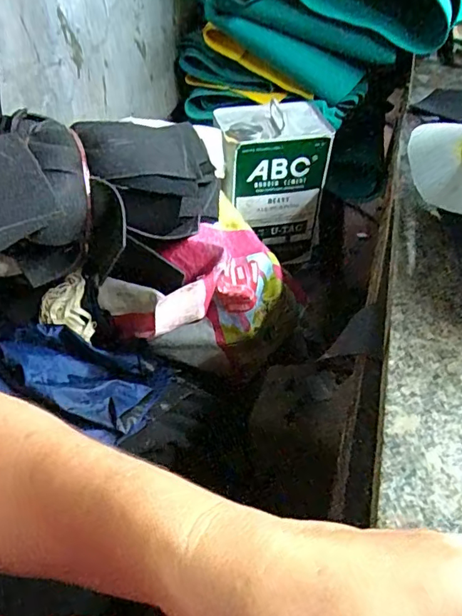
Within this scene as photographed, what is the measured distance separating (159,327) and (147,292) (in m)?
0.081

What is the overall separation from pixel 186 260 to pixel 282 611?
0.417m

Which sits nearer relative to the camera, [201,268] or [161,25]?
[201,268]

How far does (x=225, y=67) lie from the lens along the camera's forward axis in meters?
0.925

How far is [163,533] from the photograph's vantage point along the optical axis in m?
0.163

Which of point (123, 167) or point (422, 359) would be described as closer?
point (422, 359)

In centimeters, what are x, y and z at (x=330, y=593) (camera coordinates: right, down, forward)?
(2.8, 7.9, 13.6)

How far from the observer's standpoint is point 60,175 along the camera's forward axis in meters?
0.474

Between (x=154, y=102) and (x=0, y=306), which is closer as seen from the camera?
(x=0, y=306)

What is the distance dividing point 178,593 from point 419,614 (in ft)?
0.231

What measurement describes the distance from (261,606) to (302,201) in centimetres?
63.8

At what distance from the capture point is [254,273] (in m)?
0.538

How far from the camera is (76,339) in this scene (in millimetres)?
490

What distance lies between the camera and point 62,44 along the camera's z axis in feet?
2.065

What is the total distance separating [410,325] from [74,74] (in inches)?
22.68

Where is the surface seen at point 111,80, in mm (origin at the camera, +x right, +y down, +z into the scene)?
(-184, -350, 752)

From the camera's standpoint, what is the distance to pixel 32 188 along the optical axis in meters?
0.449

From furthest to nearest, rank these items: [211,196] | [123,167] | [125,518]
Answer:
1. [211,196]
2. [123,167]
3. [125,518]

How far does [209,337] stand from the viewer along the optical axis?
568 mm

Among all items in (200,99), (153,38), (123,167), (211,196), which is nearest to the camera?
(123,167)

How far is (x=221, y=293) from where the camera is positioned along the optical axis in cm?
49.6

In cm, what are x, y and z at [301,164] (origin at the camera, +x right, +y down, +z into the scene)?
(9.8, -20.0, 68.0)

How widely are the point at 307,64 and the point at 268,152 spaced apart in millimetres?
361
